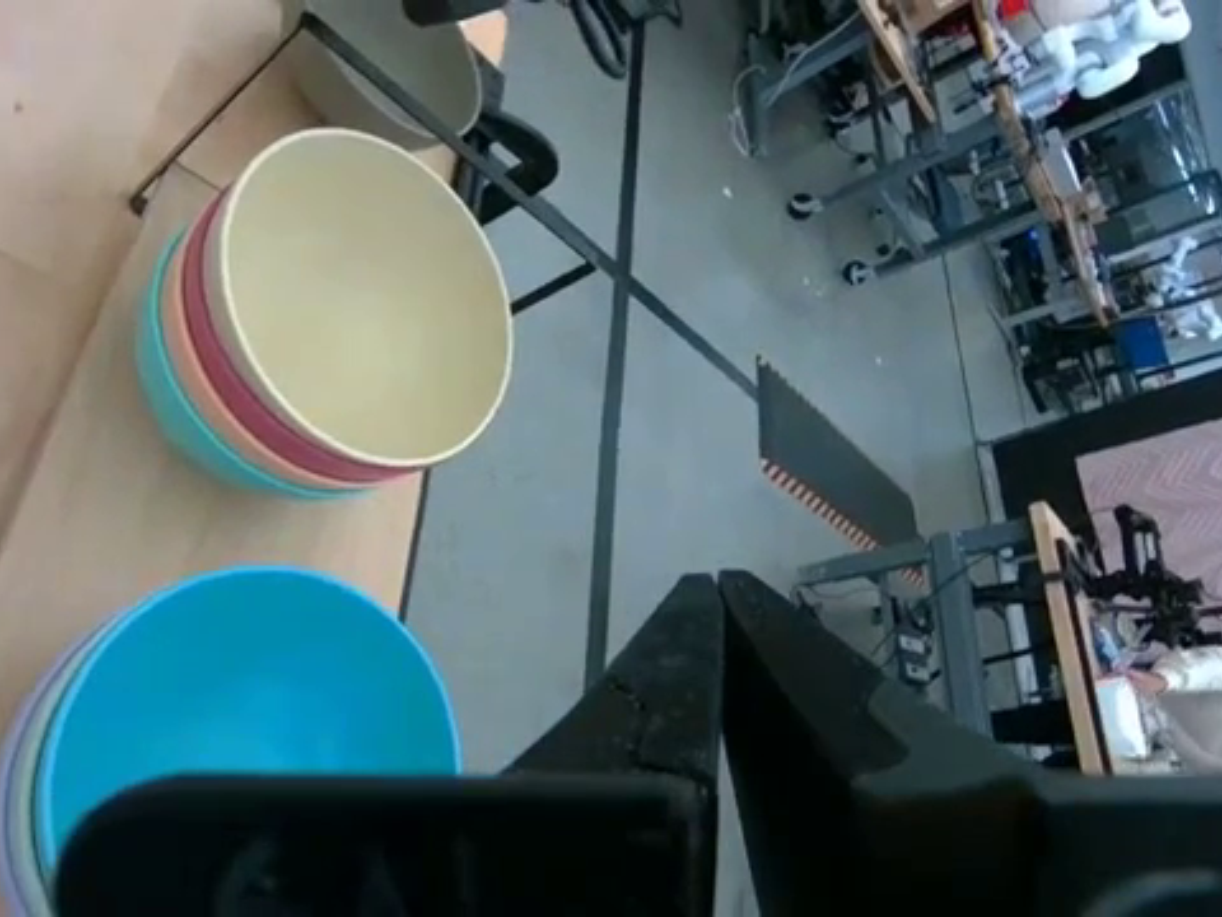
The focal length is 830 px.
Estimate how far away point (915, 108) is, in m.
3.192
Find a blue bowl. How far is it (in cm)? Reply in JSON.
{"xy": [255, 673], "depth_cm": 34.5}
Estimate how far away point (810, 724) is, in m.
0.066
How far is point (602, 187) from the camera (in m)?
2.465
